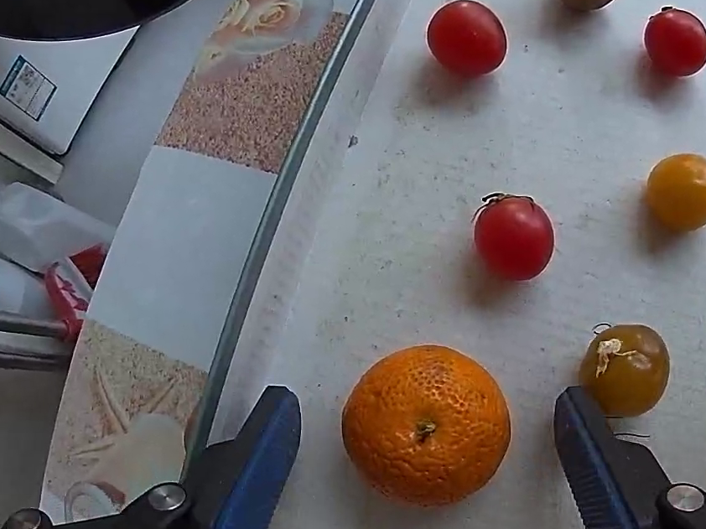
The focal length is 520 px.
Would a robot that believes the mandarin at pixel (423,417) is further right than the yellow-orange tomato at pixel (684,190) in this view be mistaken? yes
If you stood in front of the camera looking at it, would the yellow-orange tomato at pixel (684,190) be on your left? yes
